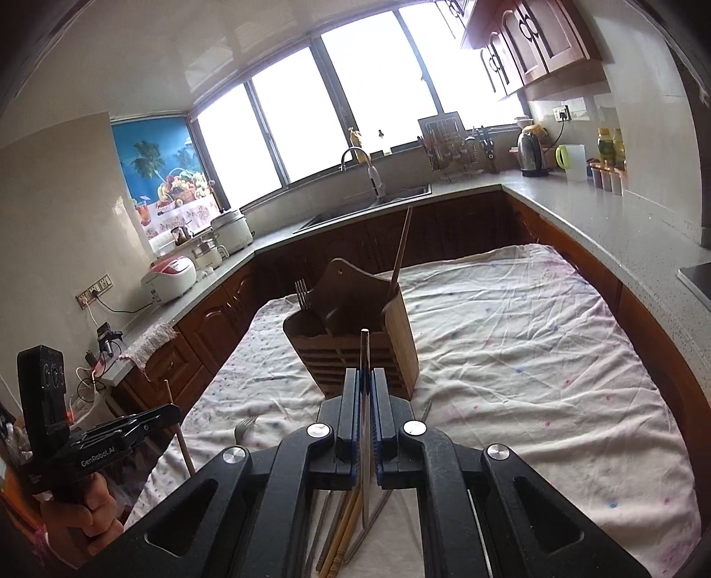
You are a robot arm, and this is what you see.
Estimate depth: point 517,367. -> 31.8 cm.
State how much farther from the camera point 291,146 is than point 489,399. -> 159.1 cm.
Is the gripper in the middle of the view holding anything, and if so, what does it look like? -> Yes, it is holding a thin, upright stick that looks like a chopstick.
Compare the depth of the flowery white tablecloth at 533,356 and point 585,254. Which is farther? -> Point 585,254.
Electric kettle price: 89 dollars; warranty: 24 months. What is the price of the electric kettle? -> 89 dollars
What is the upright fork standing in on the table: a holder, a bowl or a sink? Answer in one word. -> Holder
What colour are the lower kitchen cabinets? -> The lower cabinets are reddish brown.
